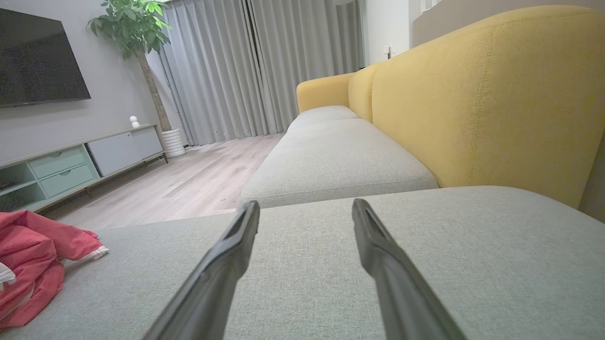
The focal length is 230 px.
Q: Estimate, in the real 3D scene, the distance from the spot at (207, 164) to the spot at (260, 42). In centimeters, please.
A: I get 197.3 cm.
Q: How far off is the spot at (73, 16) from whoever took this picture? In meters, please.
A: Estimated at 2.157 m.
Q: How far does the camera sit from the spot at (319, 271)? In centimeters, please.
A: It's roughly 27.2 cm from the lens.
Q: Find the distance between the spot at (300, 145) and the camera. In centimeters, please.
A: Close to 96.6 cm.
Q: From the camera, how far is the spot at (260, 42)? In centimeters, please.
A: The spot at (260, 42) sits about 320.9 cm away.
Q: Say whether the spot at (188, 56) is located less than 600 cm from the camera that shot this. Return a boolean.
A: true
